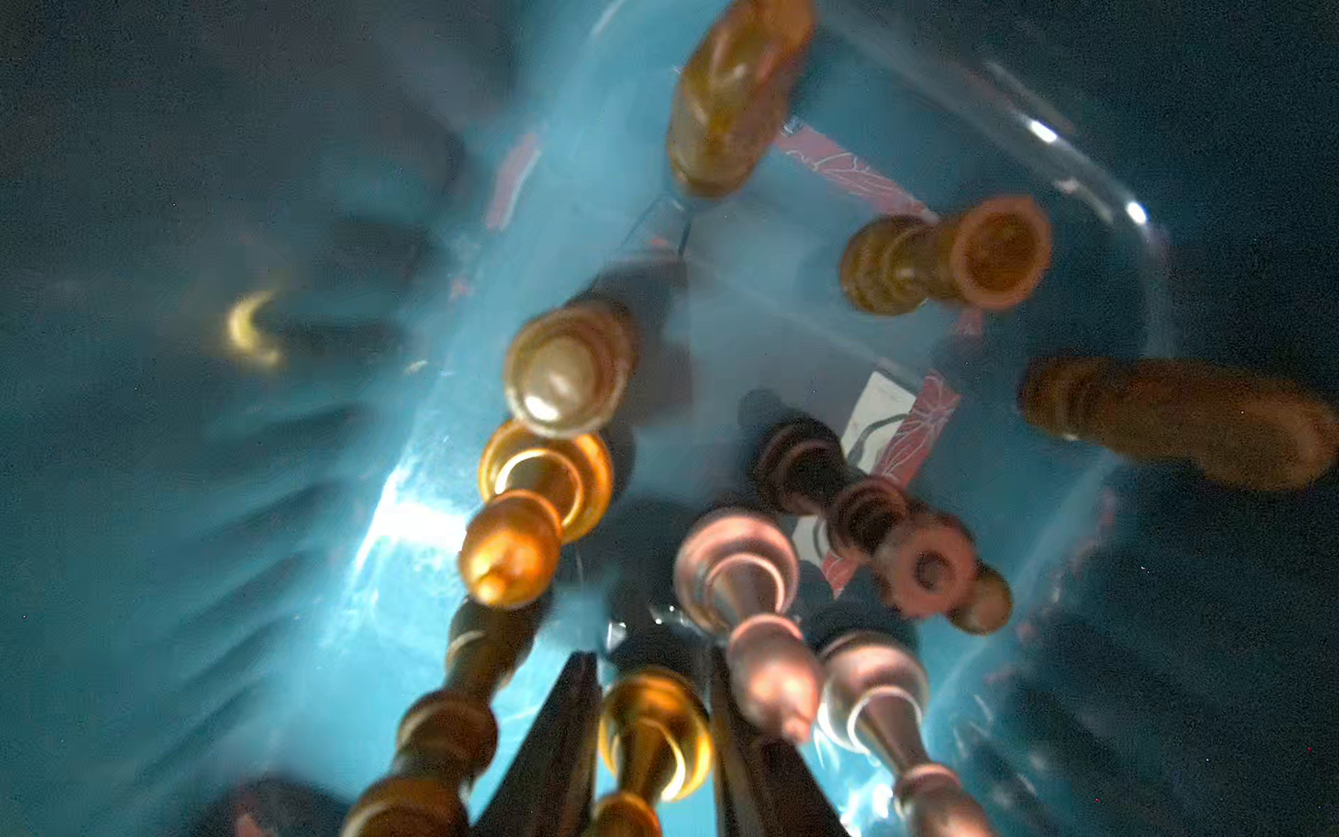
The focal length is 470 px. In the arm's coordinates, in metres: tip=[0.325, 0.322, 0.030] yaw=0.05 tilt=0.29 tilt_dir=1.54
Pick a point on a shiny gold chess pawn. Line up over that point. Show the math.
Shiny gold chess pawn: pixel (653, 731)
Where the gripper would land: (656, 635)
Offset right in the image ≈ -0.001 m
Offset up in the image ≈ -0.011 m
Image right, in the arm's axes = (cos(yaw), sin(yaw)) = (cos(0.05), sin(0.05)) = (0.999, 0.050)
Image up, in the arm's axes = (-sin(yaw), cos(yaw)) = (-0.050, 0.999)
Move = offset right * image right + offset up * image up = -0.001 * (0.999, 0.050) + (-0.011) * (-0.050, 0.999) = (0.000, -0.011) m
New position = tip + move = (0.325, 0.322) + (0.000, -0.011) = (0.325, 0.311) m
Distance to move = sqrt(0.000^2 + (-0.011)^2) = 0.011 m
Lined up before moving (within 0.02 m)? 0.011 < 0.02, so yes
